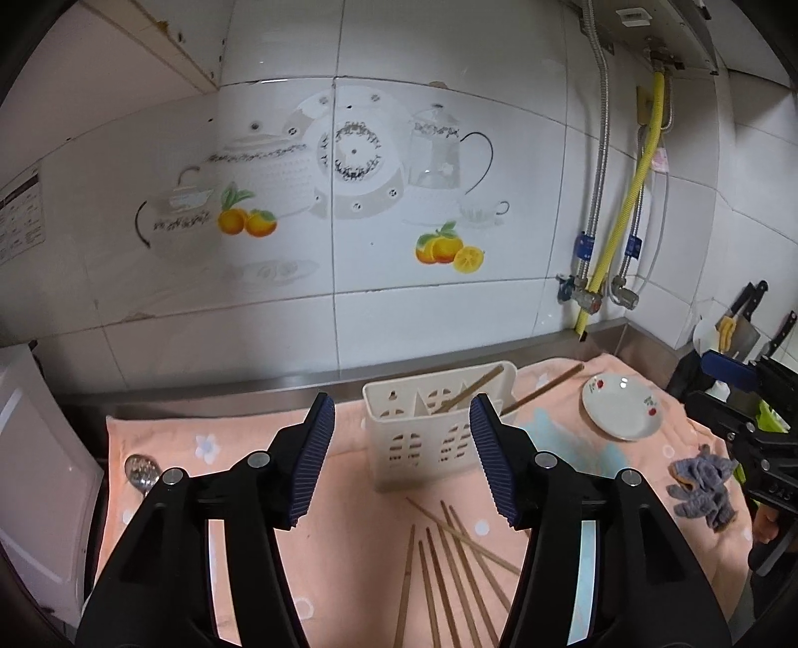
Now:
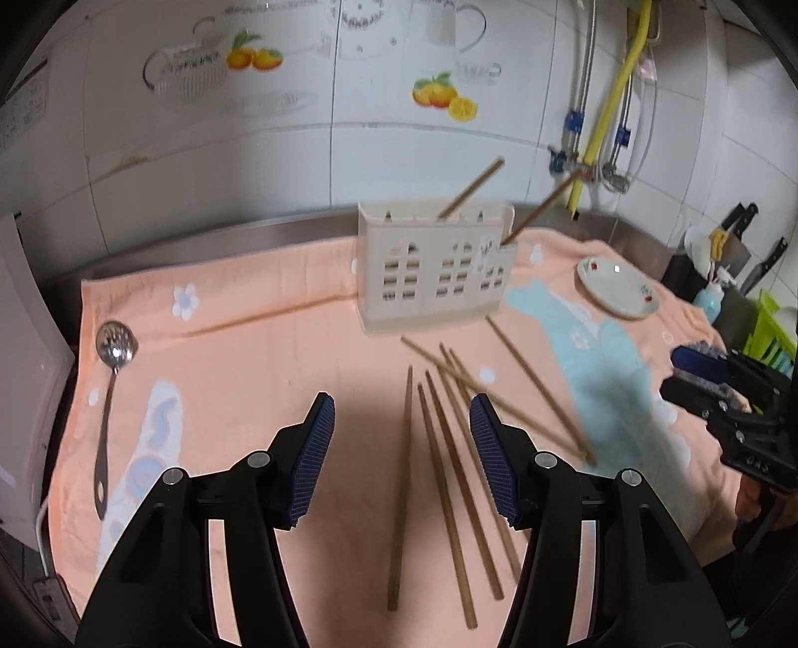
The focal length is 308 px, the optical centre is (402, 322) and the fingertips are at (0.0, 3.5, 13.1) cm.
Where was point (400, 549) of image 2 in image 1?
out of view
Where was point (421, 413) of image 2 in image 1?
[420, 569]
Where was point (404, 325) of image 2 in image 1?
[409, 483]
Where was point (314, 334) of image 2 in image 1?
[328, 488]
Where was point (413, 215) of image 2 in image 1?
[417, 393]
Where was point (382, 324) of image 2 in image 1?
[389, 484]
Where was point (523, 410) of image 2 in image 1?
[512, 562]
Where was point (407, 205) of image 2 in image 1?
[411, 381]
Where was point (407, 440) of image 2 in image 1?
[407, 590]
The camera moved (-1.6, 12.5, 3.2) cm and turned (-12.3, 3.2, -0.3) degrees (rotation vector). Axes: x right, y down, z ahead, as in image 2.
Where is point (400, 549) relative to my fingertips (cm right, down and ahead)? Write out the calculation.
Match in image 1: out of view, so can't triangulate
Depth by eye ≈ 18.4 cm
Right of the camera ≈ -0.1 cm
Down from the camera ≈ 17.0 cm
From the fingertips = (right, down, depth) - fingertips = (-0.1, 17.0, 18.4) - (0.0, 3.5, 13.1) = (-0.1, 13.5, 5.3) cm
Would the fingertips close on that exact spot? no
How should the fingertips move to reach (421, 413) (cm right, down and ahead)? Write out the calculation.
Match in image 1: (420, 569)
Lens distortion: too large to triangulate
Depth by eye ≈ 28.5 cm
Right of the camera ≈ 1.8 cm
Down from the camera ≈ 8.7 cm
From the fingertips = (right, down, depth) - fingertips = (1.8, 8.7, 28.5) - (0.0, 3.5, 13.1) = (1.8, 5.2, 15.4) cm
Would the fingertips close on that exact spot? no
